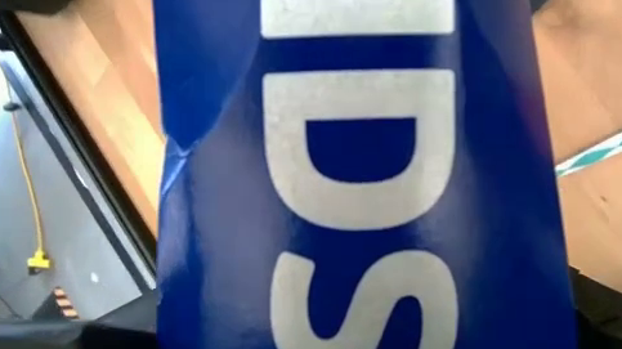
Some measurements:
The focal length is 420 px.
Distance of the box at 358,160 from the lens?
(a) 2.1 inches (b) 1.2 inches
(a) 2.1 inches
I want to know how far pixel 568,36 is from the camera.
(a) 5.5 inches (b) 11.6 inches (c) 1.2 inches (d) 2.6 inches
(b) 11.6 inches
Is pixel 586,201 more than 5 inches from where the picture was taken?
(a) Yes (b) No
(a) Yes
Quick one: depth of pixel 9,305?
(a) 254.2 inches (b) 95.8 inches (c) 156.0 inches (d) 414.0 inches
(b) 95.8 inches
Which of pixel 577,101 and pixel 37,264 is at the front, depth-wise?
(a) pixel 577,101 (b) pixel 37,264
(a) pixel 577,101
